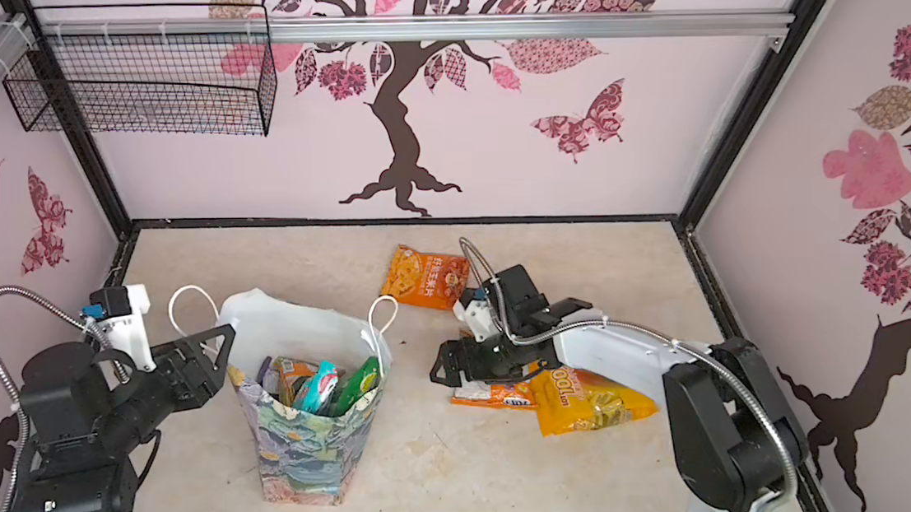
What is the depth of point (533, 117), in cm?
111.4
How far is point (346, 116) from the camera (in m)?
1.088
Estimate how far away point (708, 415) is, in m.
0.509
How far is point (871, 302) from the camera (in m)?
0.816
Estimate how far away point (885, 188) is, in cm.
80.4
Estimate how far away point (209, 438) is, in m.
0.935
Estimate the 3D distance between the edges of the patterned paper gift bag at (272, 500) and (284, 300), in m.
0.295
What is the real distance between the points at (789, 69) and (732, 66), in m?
0.092
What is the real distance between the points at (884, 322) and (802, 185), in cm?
21.7
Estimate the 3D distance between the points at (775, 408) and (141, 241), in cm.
109.3
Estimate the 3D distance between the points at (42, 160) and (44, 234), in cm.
15.8
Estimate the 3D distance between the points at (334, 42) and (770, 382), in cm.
78.7
